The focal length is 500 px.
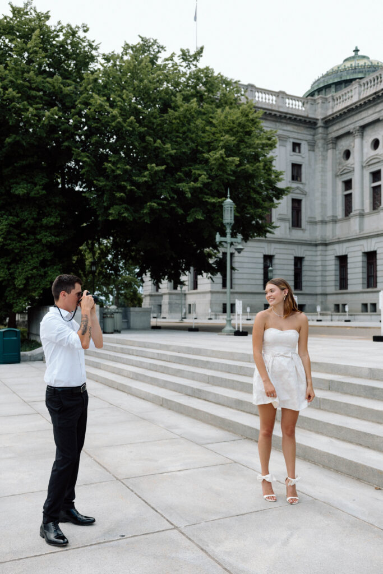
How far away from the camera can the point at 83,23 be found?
2452 cm

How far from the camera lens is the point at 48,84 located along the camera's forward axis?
21.2m

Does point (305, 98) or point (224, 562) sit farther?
point (305, 98)

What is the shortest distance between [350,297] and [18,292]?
32.1 m

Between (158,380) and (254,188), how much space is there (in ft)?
50.8

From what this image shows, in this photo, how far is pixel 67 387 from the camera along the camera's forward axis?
3.88 m

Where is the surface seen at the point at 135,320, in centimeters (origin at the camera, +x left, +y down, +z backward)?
(284, 171, -2534)

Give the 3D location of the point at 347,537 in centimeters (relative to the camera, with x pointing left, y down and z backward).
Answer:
(-120, 192, -380)

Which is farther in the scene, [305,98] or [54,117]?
[305,98]

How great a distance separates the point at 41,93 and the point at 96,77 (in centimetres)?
258

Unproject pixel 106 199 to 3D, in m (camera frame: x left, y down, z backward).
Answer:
(3.58, -3.69, -20.97)

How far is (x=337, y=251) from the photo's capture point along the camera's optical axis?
47.7 meters

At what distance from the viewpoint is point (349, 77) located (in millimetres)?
52719

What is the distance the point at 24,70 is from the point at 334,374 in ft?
64.2

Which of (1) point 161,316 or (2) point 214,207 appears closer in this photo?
(2) point 214,207

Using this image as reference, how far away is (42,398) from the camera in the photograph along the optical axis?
10.0 m

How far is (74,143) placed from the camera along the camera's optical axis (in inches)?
859

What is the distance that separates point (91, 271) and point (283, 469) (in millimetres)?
21765

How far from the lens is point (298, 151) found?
49.2m

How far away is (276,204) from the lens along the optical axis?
25.2 m

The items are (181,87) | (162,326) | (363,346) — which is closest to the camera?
(363,346)

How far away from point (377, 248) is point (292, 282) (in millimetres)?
8666

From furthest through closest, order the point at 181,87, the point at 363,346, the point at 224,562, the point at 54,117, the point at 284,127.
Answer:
1. the point at 284,127
2. the point at 181,87
3. the point at 54,117
4. the point at 363,346
5. the point at 224,562
